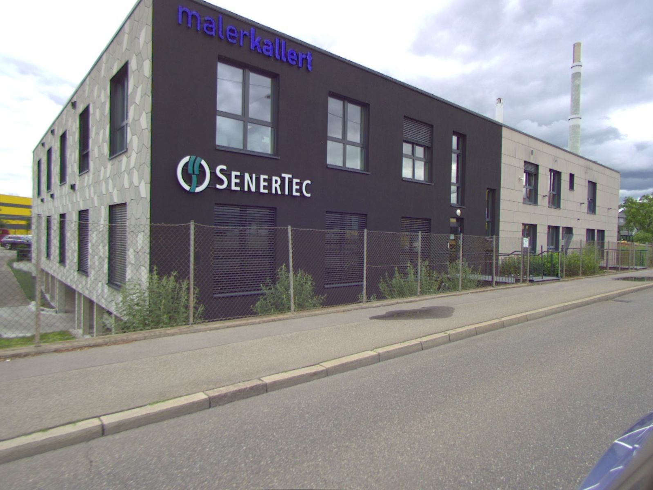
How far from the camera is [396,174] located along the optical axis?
15696 millimetres

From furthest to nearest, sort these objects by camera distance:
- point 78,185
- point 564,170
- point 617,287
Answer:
point 564,170 > point 78,185 > point 617,287

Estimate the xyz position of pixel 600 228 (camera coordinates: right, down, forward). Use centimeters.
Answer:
(2064, -125, 3196)

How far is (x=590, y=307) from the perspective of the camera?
10.4 m

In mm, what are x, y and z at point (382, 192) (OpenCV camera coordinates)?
(2039, -1886, 15090)

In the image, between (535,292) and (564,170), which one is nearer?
(535,292)

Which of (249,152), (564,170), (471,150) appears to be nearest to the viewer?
(249,152)

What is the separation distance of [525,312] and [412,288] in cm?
325

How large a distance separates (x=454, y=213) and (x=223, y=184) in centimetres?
1159

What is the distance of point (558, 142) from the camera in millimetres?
25839

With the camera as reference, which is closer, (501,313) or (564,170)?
(501,313)

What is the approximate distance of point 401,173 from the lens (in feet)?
52.0

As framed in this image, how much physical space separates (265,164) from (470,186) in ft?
37.6

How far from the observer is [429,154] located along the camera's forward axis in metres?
17.4

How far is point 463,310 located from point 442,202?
32.1 ft

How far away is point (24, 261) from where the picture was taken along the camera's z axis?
30.0 meters

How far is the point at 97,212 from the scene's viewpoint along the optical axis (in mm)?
13522

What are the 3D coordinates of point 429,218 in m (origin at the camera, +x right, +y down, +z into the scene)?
(4.33, -1.09, 17.47)

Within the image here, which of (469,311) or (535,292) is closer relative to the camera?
(469,311)

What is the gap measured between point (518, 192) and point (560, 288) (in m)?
10.4

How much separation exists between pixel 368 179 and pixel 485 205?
839 centimetres

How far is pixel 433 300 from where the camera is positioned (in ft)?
32.5

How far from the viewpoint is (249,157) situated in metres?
11.3
